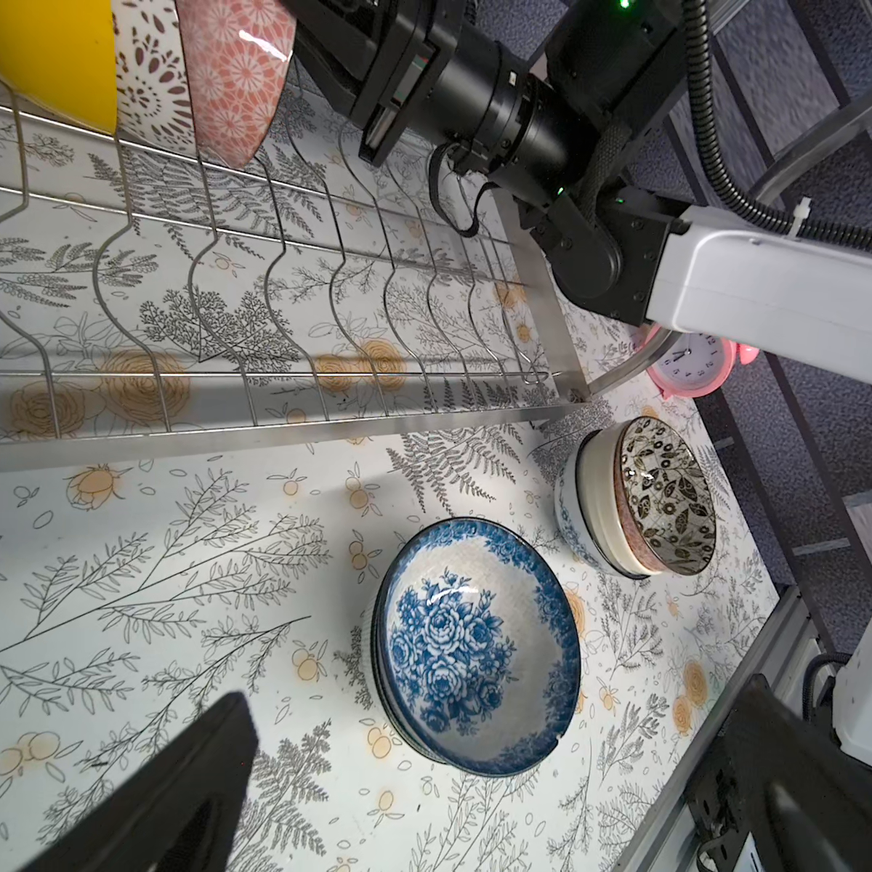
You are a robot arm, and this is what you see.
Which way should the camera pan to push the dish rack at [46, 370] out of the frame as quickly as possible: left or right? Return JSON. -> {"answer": "right"}
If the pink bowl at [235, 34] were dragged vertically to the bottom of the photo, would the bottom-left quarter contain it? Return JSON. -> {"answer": "yes"}
